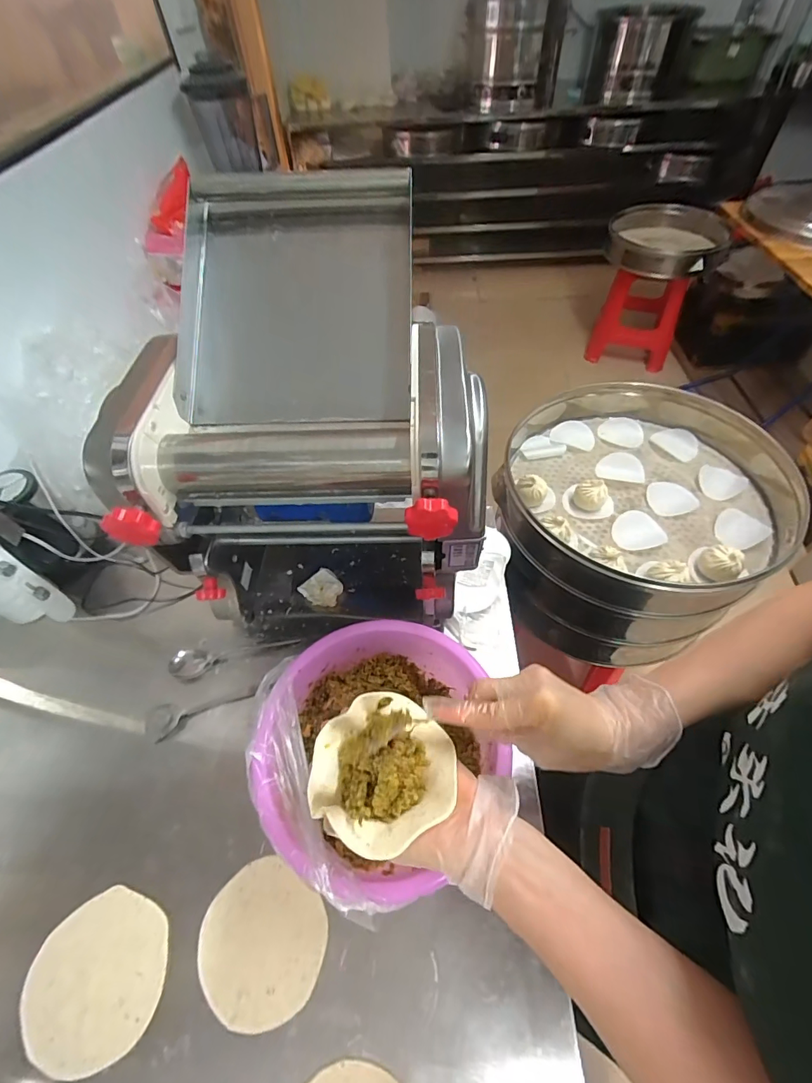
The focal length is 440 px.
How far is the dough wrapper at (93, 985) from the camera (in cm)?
44.8
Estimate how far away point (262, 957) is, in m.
0.465
